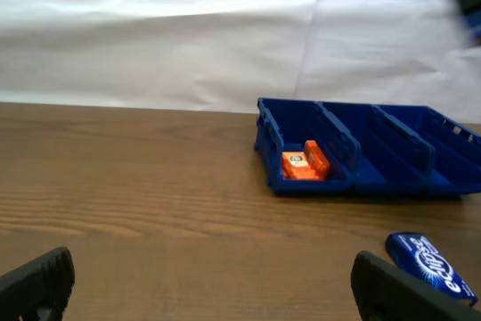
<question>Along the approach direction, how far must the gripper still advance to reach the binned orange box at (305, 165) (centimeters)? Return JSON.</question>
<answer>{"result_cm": 28.8}</answer>
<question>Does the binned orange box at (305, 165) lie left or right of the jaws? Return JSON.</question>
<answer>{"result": "right"}</answer>
